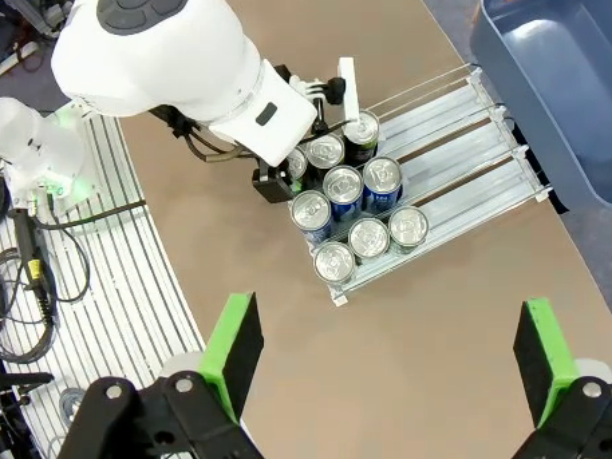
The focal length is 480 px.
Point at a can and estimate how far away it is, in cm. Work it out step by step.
Position in the image: (311, 209)
Opposite edges: (297, 227), (330, 205)
Size in pixels = sqrt((330 - 297)^2 + (227 - 205)^2) = 40 px
Physical size: about 4.9 cm
Distance from the camera = focal length * physical size / size in pixels = 480 * 4.9 / 40 = 58.8 cm
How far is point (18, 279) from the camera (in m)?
0.81
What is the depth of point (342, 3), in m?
0.85
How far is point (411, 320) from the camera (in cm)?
70.6
